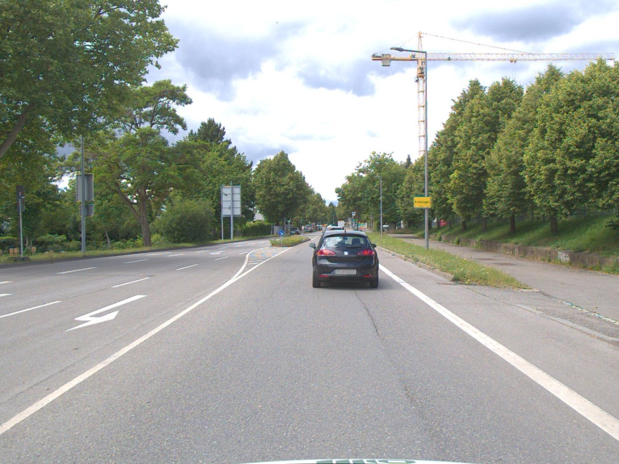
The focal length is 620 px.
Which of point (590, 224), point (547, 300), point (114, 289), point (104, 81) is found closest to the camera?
point (547, 300)

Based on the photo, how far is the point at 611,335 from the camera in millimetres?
8858

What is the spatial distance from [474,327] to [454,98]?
155 feet

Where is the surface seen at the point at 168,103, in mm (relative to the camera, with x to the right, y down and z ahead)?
(-10200, -8884, 45716)

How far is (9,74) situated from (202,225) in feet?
112

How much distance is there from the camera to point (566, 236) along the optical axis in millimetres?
33885

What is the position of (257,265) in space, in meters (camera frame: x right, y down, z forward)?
(-2.00, 1.23, 24.31)

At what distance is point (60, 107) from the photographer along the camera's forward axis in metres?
28.7

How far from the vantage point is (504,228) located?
50245mm

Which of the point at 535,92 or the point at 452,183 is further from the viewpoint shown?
the point at 452,183

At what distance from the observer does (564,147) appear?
2512cm

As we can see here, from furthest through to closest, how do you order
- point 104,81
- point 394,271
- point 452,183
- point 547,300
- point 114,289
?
point 452,183
point 104,81
point 394,271
point 114,289
point 547,300

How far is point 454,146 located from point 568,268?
1130 inches

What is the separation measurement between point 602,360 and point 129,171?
4249 centimetres

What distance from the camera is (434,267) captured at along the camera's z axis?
21.9 meters

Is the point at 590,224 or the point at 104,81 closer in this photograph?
the point at 104,81

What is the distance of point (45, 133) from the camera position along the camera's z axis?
29.0 metres

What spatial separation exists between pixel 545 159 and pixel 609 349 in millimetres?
20204

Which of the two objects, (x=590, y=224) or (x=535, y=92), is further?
(x=535, y=92)

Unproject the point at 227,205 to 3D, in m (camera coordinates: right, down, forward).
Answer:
(-9.75, -2.96, 75.05)

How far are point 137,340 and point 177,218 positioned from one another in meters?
44.6

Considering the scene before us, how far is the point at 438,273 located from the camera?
21036mm

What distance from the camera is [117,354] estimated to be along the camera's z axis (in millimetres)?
7714
